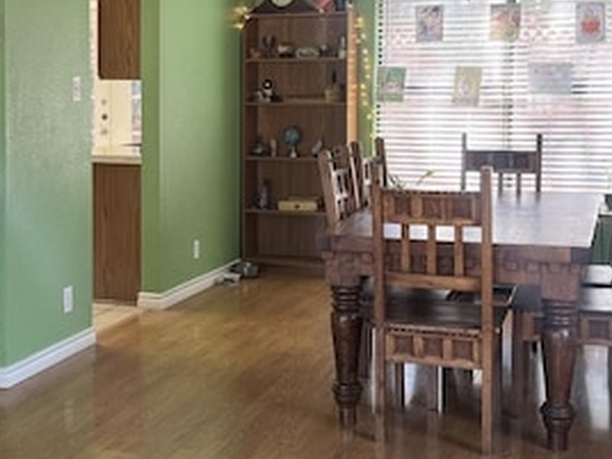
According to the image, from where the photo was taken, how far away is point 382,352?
4.19 m

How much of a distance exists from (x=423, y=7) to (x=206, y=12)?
1.54 m

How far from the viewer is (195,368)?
202 inches

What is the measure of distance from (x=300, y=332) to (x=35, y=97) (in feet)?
6.43

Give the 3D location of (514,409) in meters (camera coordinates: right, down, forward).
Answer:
(0.83, 0.72, 4.60)

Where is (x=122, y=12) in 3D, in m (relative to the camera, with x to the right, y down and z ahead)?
(-1.06, -1.26, 6.18)

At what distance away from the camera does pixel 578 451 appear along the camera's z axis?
4182mm

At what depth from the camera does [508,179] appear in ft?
22.9

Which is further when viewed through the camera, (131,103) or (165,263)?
(131,103)

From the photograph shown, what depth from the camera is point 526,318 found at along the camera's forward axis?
4.45 m

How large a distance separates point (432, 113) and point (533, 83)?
68 centimetres

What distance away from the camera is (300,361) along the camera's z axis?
5298mm

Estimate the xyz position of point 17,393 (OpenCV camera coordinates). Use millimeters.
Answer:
(-1248, 712, 4670)

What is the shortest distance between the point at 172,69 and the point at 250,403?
2472mm

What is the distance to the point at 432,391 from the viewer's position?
483 centimetres

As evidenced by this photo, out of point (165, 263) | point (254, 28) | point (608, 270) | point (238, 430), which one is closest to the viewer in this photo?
point (238, 430)

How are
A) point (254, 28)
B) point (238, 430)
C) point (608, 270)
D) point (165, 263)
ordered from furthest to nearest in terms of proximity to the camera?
1. point (254, 28)
2. point (165, 263)
3. point (608, 270)
4. point (238, 430)

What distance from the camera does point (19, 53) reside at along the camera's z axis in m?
4.70

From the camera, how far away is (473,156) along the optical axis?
627 centimetres

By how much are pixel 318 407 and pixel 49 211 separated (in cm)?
157

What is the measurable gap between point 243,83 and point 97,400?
3484 millimetres

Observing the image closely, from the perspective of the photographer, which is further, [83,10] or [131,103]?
[131,103]
